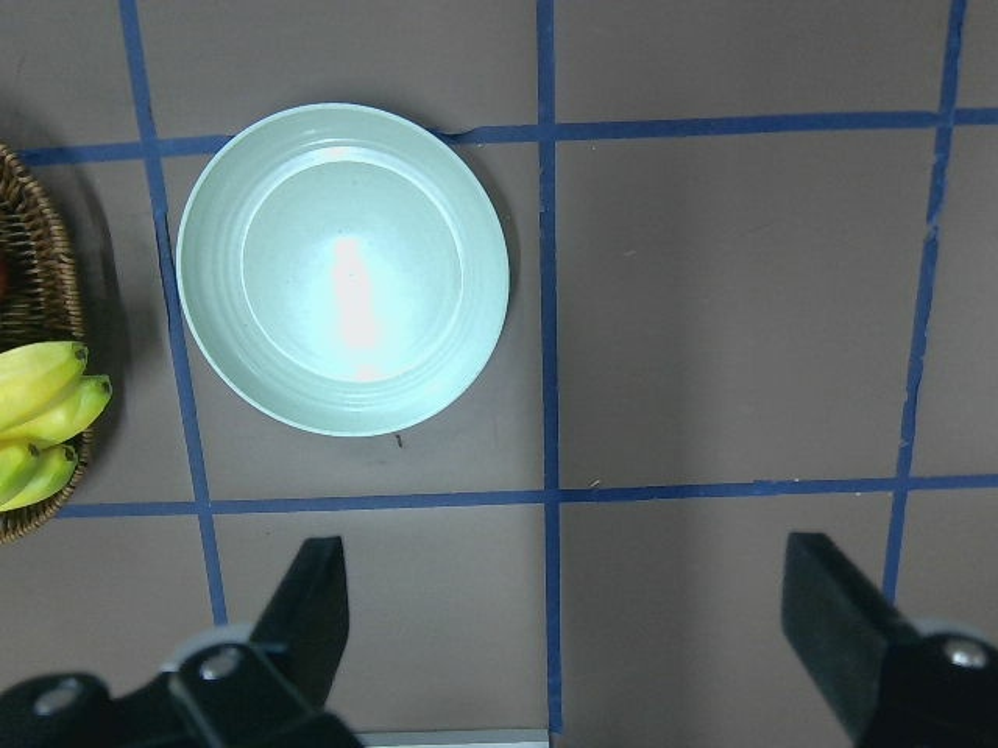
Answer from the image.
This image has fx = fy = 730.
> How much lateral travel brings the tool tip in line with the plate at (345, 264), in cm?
Close to 12.0 centimeters left.
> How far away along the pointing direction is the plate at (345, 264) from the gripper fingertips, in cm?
About 30.2 centimeters along the axis.
